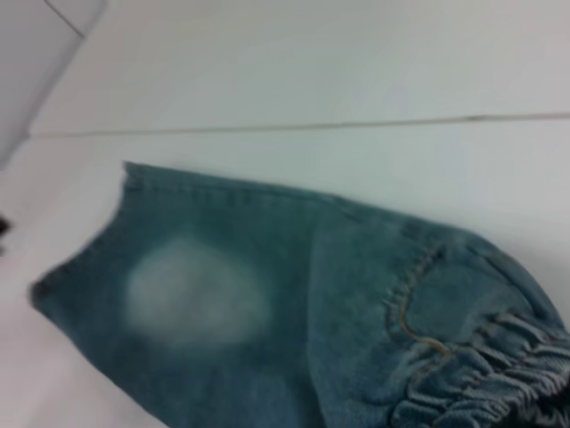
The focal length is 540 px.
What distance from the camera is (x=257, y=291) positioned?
429 millimetres

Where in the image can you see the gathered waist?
[499, 366]

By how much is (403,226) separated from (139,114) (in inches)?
17.57

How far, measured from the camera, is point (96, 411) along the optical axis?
453 mm

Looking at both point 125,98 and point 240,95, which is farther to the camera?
point 125,98

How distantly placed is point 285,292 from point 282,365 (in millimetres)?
57

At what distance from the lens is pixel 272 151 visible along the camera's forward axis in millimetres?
510

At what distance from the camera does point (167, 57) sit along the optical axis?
0.740 meters

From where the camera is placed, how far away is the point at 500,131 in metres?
0.382

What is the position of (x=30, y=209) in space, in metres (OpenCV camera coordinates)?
(-0.346, -0.007, 0.724)

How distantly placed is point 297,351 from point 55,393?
25.5 centimetres

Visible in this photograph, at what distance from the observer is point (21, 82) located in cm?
84.5

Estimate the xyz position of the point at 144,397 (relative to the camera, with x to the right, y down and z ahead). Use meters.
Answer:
(-0.116, 0.144, 0.432)

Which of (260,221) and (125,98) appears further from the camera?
(125,98)

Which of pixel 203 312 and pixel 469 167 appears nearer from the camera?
pixel 469 167

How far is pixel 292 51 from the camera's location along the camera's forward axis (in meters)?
0.581

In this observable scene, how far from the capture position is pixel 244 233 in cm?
47.1

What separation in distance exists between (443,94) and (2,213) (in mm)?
631
